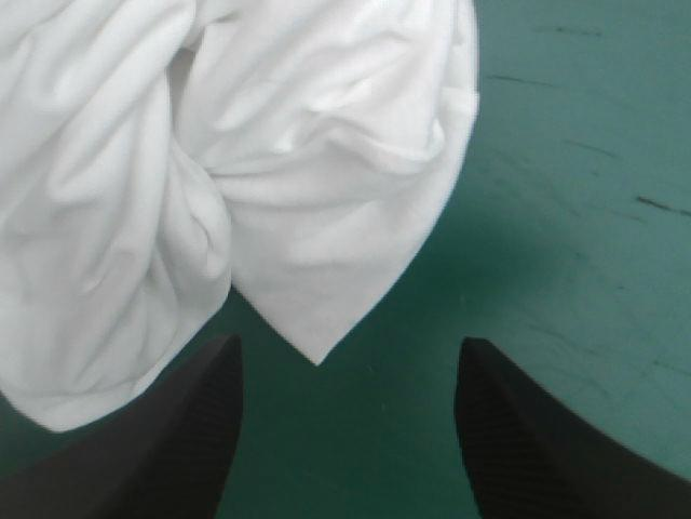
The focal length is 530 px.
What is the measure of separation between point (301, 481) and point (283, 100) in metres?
0.12

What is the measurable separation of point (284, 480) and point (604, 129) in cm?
14.2

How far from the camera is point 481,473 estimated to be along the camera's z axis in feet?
0.34

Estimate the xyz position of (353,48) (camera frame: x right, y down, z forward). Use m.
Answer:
(0.002, -0.047, 0.136)

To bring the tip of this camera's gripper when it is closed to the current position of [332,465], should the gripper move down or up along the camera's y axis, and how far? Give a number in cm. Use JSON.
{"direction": "down", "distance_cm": 4.1}

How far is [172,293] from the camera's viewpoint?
15.4 centimetres

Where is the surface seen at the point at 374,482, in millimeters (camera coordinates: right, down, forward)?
(9, 78, 169)

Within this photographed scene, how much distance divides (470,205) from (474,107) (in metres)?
0.03

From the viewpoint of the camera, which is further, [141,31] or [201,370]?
[141,31]

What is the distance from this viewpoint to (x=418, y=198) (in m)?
0.14

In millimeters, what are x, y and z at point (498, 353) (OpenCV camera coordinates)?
(32, 24, 110)

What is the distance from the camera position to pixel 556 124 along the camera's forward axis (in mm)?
143

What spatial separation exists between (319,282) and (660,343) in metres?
0.10

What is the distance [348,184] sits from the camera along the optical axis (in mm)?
142

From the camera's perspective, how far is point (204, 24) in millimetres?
140

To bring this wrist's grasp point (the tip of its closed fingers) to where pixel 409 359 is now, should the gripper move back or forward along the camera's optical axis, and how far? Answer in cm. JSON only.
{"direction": "forward", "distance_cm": 3.8}

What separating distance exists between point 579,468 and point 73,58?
135 mm

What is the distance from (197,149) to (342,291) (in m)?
0.06

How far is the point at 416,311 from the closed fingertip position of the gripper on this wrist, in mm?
41

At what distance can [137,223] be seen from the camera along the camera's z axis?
0.453 feet

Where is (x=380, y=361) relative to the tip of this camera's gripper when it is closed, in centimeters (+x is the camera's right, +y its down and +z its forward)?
(1.0, 0.6, 3.9)

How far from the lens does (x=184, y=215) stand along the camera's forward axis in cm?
14.4

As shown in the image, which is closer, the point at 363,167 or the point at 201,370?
the point at 201,370

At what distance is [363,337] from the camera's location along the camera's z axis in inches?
6.34
